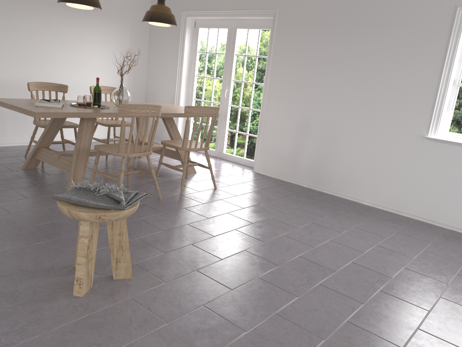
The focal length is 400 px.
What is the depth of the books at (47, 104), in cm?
388.6
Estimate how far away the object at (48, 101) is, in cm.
388.1
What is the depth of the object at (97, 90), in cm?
420.8
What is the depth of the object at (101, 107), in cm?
419.4
